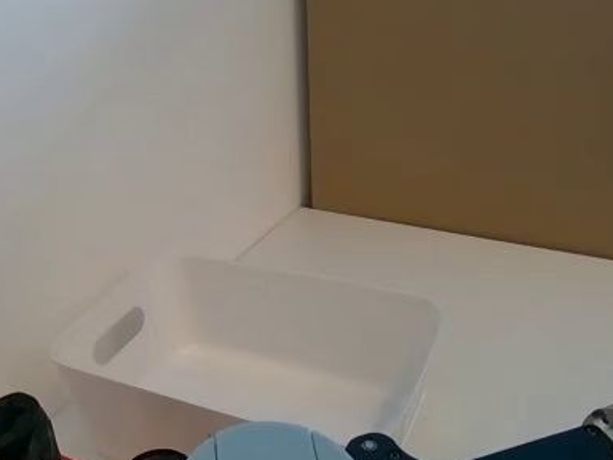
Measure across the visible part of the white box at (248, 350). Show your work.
Physical size ≈ 31.9 cm
Edge pixels: (60, 365), (434, 337)
Apparent size = √((434 − 60)² + (365 − 337)²) = 375 px
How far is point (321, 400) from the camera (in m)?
0.61
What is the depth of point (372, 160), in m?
0.90
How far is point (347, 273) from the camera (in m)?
0.81
